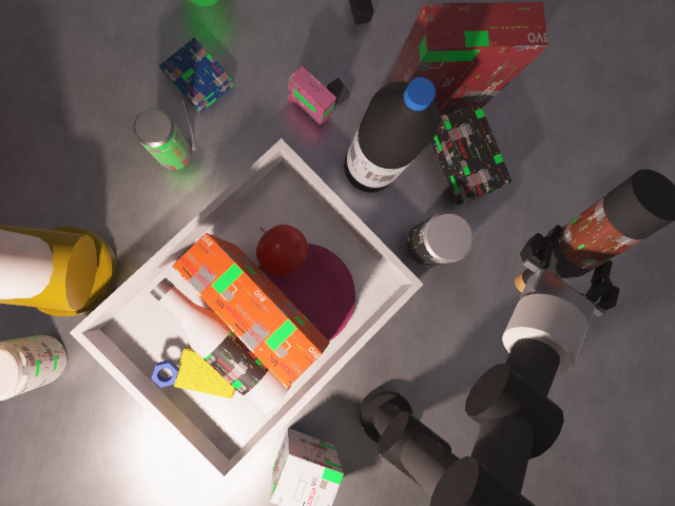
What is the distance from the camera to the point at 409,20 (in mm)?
871

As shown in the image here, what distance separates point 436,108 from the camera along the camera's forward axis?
0.60m

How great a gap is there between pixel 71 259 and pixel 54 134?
0.890 ft

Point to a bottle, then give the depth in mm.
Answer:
(391, 134), 589 mm

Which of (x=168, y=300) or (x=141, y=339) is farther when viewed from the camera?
(x=141, y=339)

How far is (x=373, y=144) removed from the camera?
62.6 cm

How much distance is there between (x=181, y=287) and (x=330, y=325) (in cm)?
23.7

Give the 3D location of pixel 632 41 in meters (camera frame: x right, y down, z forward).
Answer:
(0.524, -0.376, 0.913)

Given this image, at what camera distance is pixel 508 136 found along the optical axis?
2.865 feet

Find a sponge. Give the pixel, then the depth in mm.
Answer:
(200,376), 750 mm

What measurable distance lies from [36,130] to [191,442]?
0.53 meters

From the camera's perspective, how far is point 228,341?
700 mm

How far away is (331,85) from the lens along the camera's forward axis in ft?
2.70

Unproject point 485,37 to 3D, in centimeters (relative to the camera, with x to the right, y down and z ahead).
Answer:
(18.6, -27.1, 64.5)

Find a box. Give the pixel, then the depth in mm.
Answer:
[305,471], 662 mm

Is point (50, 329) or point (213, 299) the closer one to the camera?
point (213, 299)

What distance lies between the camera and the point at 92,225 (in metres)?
0.79

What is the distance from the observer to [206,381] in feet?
2.46

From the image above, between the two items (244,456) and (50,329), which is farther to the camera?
(50,329)

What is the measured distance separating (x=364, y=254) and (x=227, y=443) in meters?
0.36
